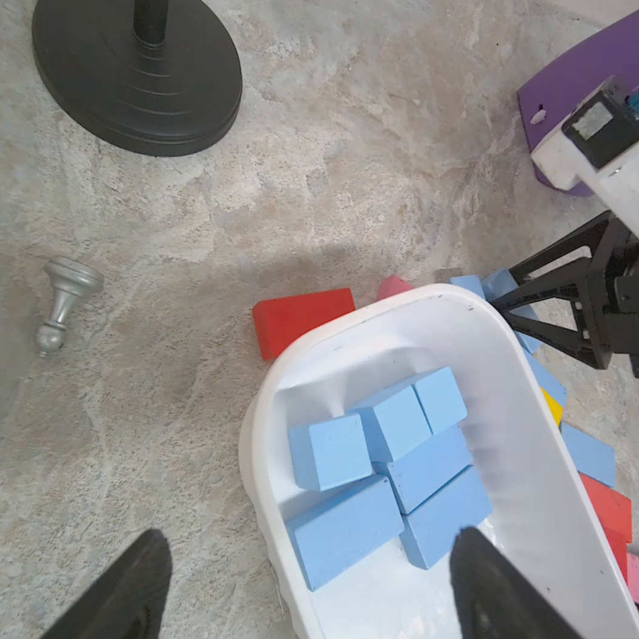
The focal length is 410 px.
Q: Where's the red block at (287, 318) relative to the claw, left or right?
A: left
Q: Give me the in-plane correction for aiming the gripper at the white plastic tray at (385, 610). (Unit: mm)
A: 38 mm right, 141 mm down
Q: Gripper-to-small silver chess pawn alignment offset, please. (Unit: mm)
A: 103 mm left, 19 mm up
Q: Does the TCP fall short of the small silver chess pawn after 70 mm along its heading?
A: yes
Q: How far in front of the end effector tip, along its axis, is the white plastic tray, in mm?
A: roughly 63 mm
